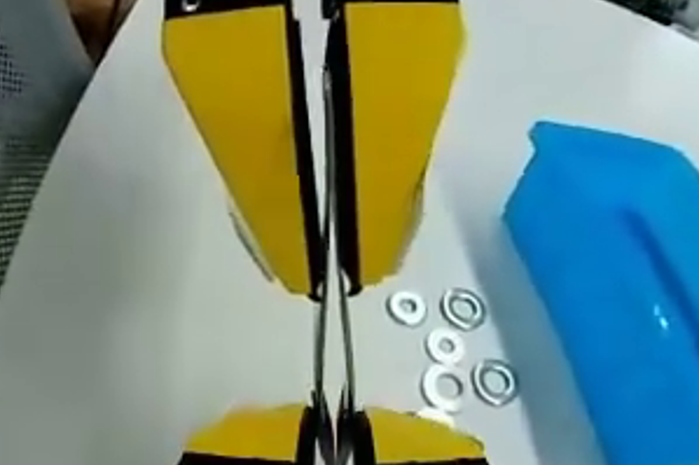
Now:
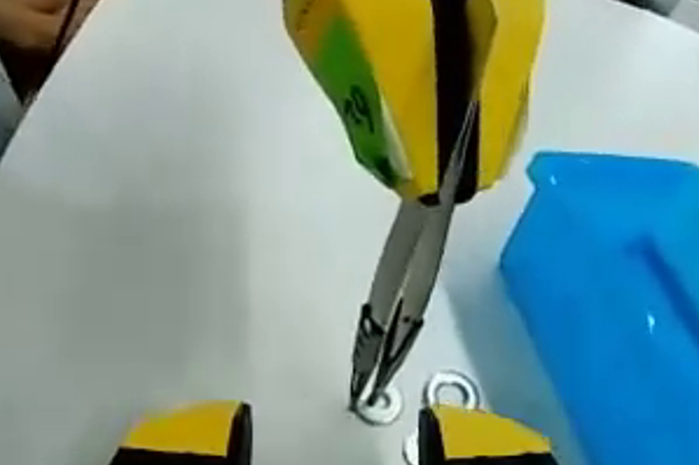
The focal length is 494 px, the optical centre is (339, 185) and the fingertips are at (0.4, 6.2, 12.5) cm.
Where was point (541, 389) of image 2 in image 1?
[541, 322]
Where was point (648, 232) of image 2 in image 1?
[634, 204]
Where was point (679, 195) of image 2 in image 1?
[661, 173]
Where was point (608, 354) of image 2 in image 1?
[599, 303]
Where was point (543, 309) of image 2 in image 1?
[541, 257]
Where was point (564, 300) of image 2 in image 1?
[560, 252]
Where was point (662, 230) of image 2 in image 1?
[646, 203]
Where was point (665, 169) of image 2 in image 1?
[649, 148]
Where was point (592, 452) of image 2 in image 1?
[584, 381]
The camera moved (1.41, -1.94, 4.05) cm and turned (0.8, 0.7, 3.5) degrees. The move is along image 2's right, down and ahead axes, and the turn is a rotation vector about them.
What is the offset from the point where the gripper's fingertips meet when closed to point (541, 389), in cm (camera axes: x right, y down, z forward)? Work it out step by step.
Match in image 1: (541, 322)
Lens distortion: too large to triangulate
Estimated depth ≈ 15.5 cm
Right of the camera ≈ 7.2 cm
Down from the camera ≈ 7.3 cm
Offset = (right, down, depth) − fingertips = (7.2, 7.3, 15.5) − (0.4, 6.2, 12.5) = (6.8, 1.1, 3.0) cm
Would the fingertips close on that exact spot? no
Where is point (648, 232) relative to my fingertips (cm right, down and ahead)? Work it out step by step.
Match in image 1: (634, 204)
Lens distortion: too large to triangulate
Estimated depth ≈ 22.0 cm
Right of the camera ≈ 16.1 cm
Down from the camera ≈ 2.5 cm
Offset = (right, down, depth) − fingertips = (16.1, 2.5, 22.0) − (0.4, 6.2, 12.5) = (15.7, -3.7, 9.5) cm
Would the fingertips close on that exact spot? no
